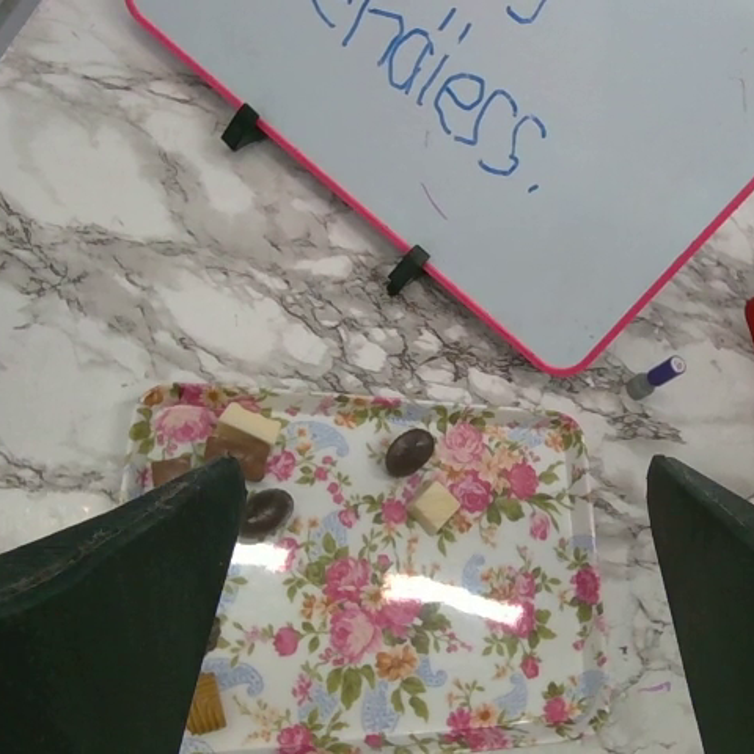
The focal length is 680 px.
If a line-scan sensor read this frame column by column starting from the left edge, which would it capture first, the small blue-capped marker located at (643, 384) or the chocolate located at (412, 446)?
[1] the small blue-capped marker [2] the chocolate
[2]
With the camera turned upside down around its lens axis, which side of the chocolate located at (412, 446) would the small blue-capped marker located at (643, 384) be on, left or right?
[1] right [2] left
[2]
